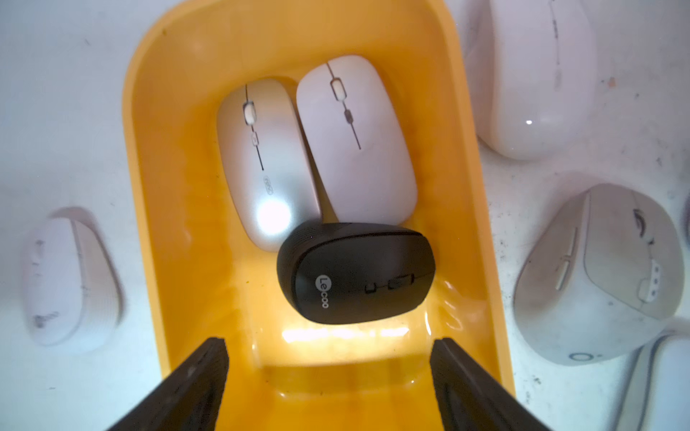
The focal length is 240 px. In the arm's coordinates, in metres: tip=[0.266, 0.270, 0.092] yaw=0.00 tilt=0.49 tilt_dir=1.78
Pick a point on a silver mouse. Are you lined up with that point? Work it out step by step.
Silver mouse: at (261, 160)
Going straight down, the gripper lands at: (346, 308)
Gap right in the picture ≈ -0.056 m
Gap up in the picture ≈ 0.084 m
Picture right, in the arm's axes = (cos(yaw), sin(yaw)) = (cos(0.00), sin(0.00)) = (1.000, 0.000)
Picture up, in the arm's axes = (-sin(yaw), cos(yaw)) = (0.000, 1.000)
Move = gap right × picture right + gap up × picture up = -0.056 × (1.000, 0.000) + 0.084 × (0.000, 1.000) = (-0.056, 0.084) m
Target = tip + move = (0.266, 0.270) + (-0.056, 0.084) = (0.210, 0.354) m
Distance to move = √((-0.056)² + 0.084²) = 0.101 m
Lined up (within 0.02 m)? 0.101 ≥ 0.02, so no
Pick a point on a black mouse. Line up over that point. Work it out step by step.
Black mouse: at (355, 272)
Going straight down, the gripper lands at: (346, 308)
Gap right in the picture ≈ 0.006 m
Gap up in the picture ≈ 0.020 m
Picture right, in the arm's axes = (cos(yaw), sin(yaw)) = (cos(0.00), sin(0.00)) = (1.000, 0.000)
Picture up, in the arm's axes = (-sin(yaw), cos(yaw)) = (0.000, 1.000)
Move = gap right × picture right + gap up × picture up = 0.006 × (1.000, 0.000) + 0.020 × (0.000, 1.000) = (0.006, 0.020) m
Target = tip + move = (0.266, 0.270) + (0.006, 0.020) = (0.272, 0.290) m
Distance to move = √(0.006² + 0.020²) = 0.021 m
Lined up already (within 0.02 m)? 0.021 ≥ 0.02, so no
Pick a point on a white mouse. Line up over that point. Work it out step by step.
White mouse: at (355, 142)
Going straight down, the gripper lands at: (346, 308)
Gap right in the picture ≈ 0.004 m
Gap up in the picture ≈ 0.095 m
Picture right, in the arm's axes = (cos(yaw), sin(yaw)) = (cos(0.00), sin(0.00)) = (1.000, 0.000)
Picture up, in the arm's axes = (-sin(yaw), cos(yaw)) = (0.000, 1.000)
Move = gap right × picture right + gap up × picture up = 0.004 × (1.000, 0.000) + 0.095 × (0.000, 1.000) = (0.004, 0.095) m
Target = tip + move = (0.266, 0.270) + (0.004, 0.095) = (0.270, 0.365) m
Distance to move = √(0.004² + 0.095²) = 0.095 m
Lined up already (within 0.02 m)? 0.095 ≥ 0.02, so no
